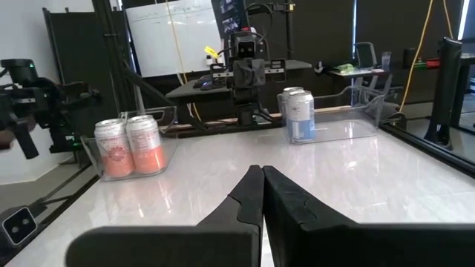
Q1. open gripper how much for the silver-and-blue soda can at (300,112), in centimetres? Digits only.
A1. 6.8

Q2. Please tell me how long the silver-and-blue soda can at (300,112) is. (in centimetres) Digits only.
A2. 12.8

